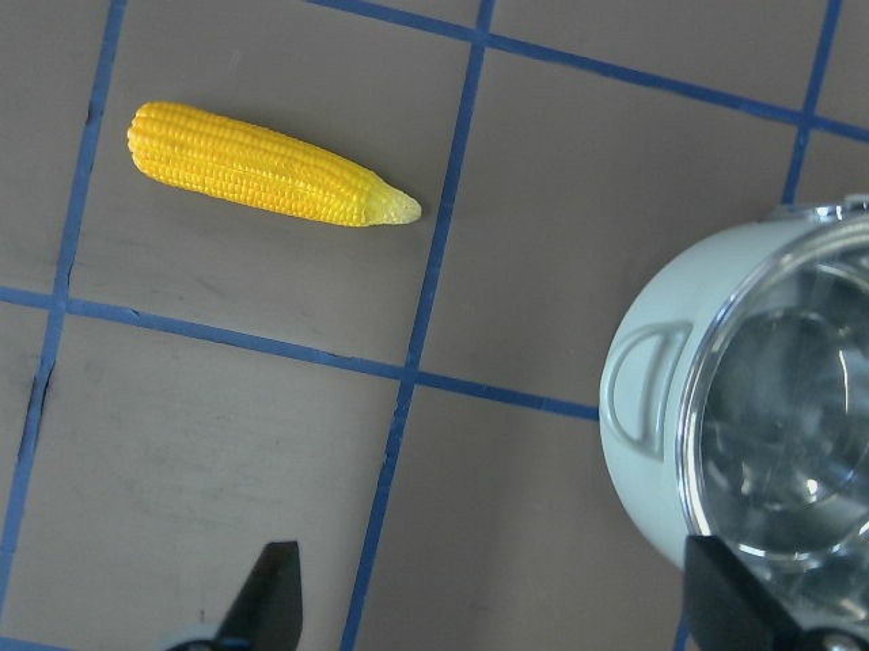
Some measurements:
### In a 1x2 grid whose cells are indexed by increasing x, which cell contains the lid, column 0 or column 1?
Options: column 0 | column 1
column 1

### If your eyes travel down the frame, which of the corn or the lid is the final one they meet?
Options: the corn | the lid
the lid

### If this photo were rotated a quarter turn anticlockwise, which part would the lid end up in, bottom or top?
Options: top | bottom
top

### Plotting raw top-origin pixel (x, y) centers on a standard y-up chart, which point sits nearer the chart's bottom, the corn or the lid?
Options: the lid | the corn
the corn

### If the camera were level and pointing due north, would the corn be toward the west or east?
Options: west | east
west

